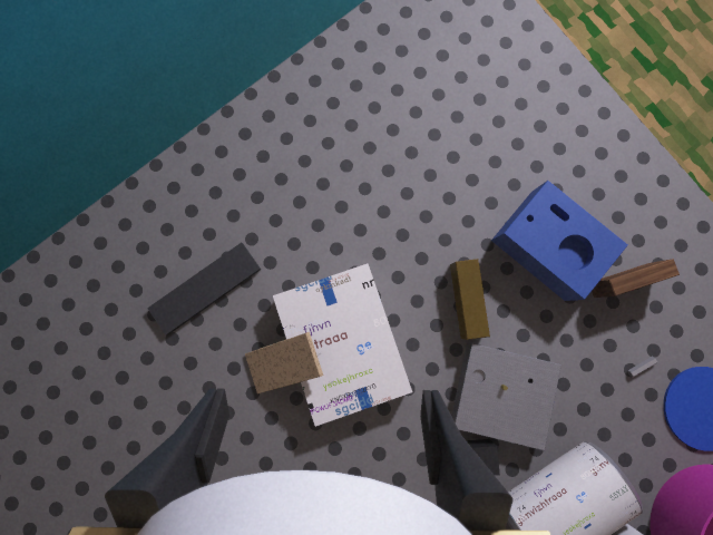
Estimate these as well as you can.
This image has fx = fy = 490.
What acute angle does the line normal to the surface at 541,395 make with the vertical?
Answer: 0 deg
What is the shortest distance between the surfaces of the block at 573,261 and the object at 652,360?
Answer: 4 inches
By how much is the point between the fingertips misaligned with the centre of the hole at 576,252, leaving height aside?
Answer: 10 inches
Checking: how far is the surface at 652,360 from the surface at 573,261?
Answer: 5 inches
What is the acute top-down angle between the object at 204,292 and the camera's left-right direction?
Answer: 36 deg
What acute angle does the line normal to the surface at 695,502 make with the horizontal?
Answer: 5 deg
